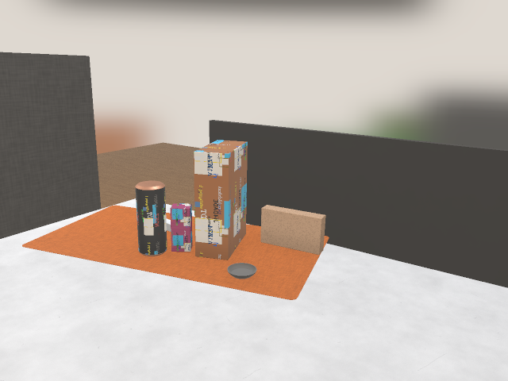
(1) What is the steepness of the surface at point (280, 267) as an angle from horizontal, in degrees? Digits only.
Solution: 0
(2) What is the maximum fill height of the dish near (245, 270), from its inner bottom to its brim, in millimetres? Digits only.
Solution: 7
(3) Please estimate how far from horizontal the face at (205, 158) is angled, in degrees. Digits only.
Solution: 90
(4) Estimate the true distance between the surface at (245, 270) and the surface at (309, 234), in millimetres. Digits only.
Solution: 152
